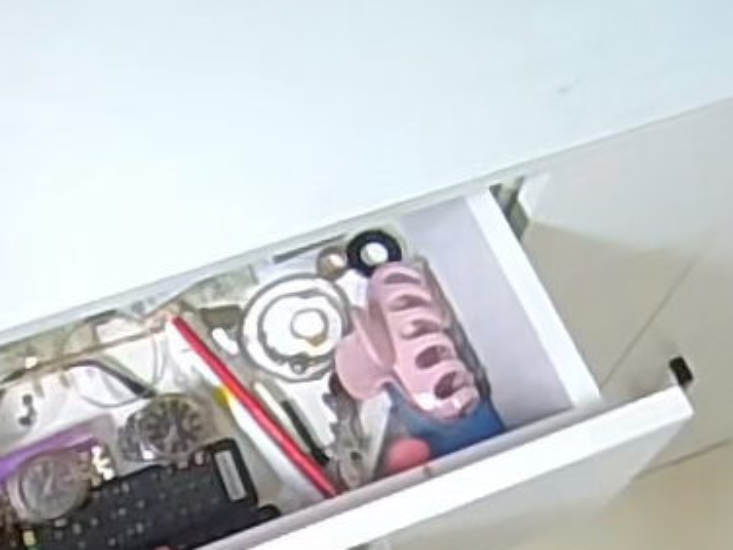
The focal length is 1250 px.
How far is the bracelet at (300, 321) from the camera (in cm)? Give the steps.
Opposite edges: (239, 326), (348, 326)
Physical span ~ 6.7 cm
Span in pixels = 348 - 239 = 109 px
Depth = focal length * physical span / span in pixels = 1250 * 6.7 / 109 = 76.8 cm
